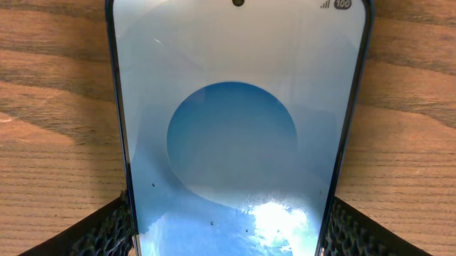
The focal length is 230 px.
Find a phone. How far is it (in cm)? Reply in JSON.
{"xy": [236, 70], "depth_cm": 7.0}
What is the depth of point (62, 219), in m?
0.10
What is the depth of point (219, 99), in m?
0.07
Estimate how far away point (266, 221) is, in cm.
8.8
